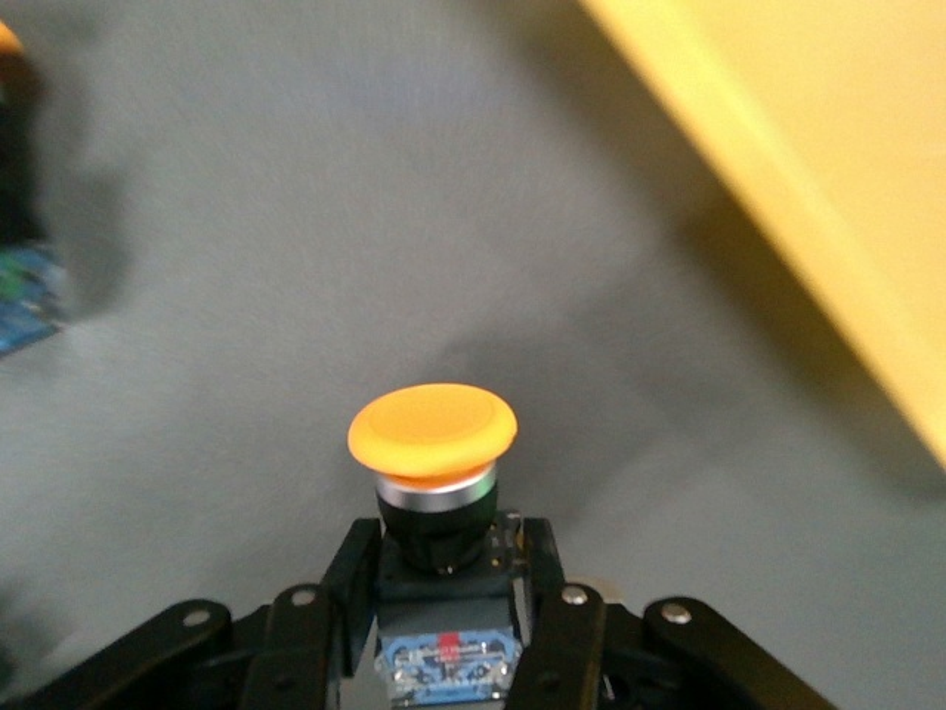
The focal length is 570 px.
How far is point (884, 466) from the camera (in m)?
0.216
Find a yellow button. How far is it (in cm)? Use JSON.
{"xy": [422, 432], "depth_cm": 13.2}
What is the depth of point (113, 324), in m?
0.165
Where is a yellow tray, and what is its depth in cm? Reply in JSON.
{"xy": [809, 99], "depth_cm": 17.3}
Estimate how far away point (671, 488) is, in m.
0.207
